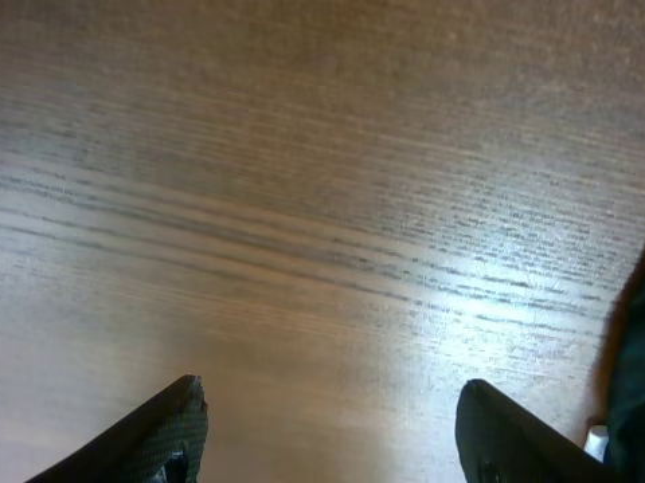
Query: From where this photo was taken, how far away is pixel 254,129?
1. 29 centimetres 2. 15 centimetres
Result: 2
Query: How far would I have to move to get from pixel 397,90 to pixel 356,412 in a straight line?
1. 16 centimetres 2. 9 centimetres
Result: 1
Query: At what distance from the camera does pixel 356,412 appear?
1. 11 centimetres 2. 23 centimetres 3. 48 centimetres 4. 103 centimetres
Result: 2
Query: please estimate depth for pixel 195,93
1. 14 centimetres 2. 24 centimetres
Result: 1
